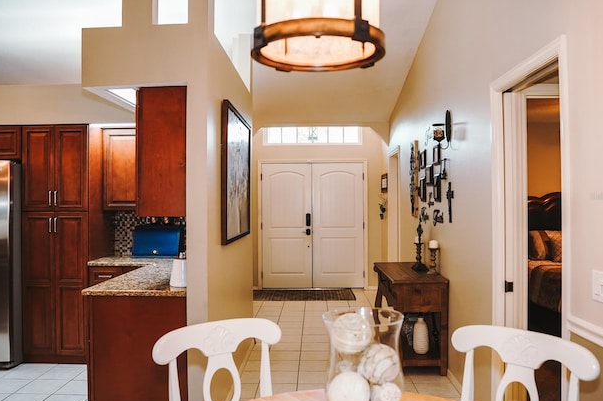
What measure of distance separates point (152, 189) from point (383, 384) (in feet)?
6.12

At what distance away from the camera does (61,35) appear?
12.5ft

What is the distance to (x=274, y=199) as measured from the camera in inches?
253

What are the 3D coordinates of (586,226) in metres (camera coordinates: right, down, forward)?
(1.08, 0.10, 1.52)

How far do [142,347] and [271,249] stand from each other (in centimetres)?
406

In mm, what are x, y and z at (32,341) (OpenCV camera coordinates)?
(-2333, 1223, 3538)

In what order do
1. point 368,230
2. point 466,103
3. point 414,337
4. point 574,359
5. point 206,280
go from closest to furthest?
1. point 574,359
2. point 206,280
3. point 466,103
4. point 414,337
5. point 368,230

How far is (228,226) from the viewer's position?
269 cm

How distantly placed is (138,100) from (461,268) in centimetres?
245

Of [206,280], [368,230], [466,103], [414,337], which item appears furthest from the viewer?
[368,230]

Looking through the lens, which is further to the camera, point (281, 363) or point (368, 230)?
point (368, 230)

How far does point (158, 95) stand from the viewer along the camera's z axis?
95.0 inches

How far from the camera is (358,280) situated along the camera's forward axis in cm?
638

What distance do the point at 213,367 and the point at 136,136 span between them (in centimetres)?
148

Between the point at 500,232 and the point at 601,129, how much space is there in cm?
99

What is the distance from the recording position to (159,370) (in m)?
2.36

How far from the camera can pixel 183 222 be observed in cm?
402

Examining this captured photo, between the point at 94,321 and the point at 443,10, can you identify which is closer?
the point at 94,321

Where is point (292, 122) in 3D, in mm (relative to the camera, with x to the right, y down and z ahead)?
(-122, -1057, 5451)

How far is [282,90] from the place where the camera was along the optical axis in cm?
482

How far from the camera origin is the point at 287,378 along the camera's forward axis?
3.22m

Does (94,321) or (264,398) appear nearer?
(264,398)

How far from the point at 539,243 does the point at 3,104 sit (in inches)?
214
